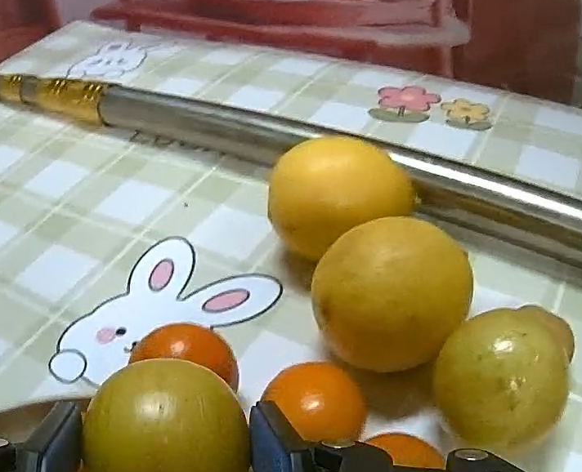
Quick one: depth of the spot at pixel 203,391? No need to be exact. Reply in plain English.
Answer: From the lens, the spot at pixel 203,391 is about 0.13 m away.
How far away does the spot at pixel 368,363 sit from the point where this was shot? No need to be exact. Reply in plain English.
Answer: The camera is separated from the spot at pixel 368,363 by 0.23 m.
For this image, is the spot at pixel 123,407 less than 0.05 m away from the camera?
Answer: No.
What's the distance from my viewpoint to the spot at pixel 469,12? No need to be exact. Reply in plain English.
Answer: Measured from the camera, the spot at pixel 469,12 is 0.61 m away.
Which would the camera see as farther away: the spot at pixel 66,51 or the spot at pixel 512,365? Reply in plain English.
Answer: Seen from the camera, of the spot at pixel 66,51 and the spot at pixel 512,365 the further one is the spot at pixel 66,51.
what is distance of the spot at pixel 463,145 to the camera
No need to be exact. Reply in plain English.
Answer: By my estimate, the spot at pixel 463,145 is 0.37 m from the camera.
